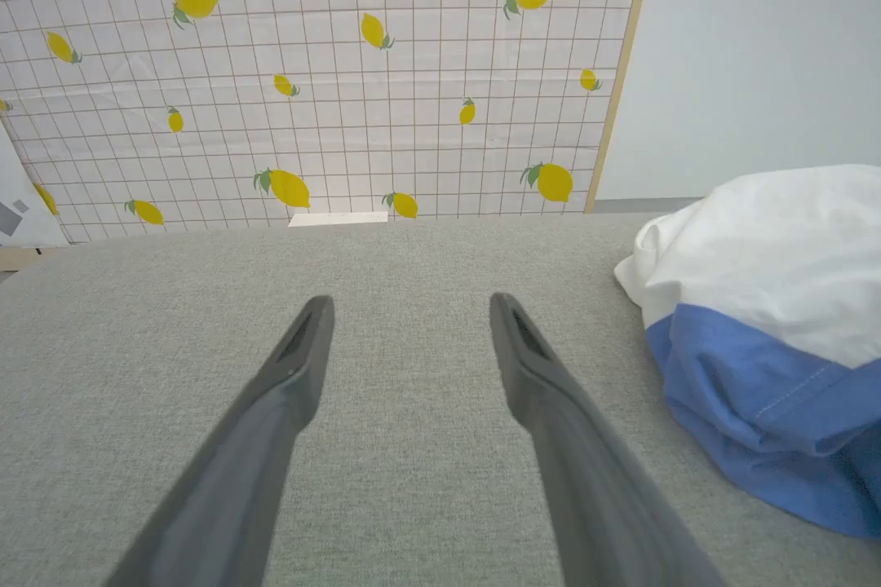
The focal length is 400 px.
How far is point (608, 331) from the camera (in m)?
0.245
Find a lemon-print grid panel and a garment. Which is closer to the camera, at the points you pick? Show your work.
Lemon-print grid panel: at (334, 114), depth: about 80.2 cm
Garment: at (783, 268), depth: about 17.9 cm
Comparison: 17.9 < 80.2
Closer: garment
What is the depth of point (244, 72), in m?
0.755
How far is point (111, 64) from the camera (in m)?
0.739
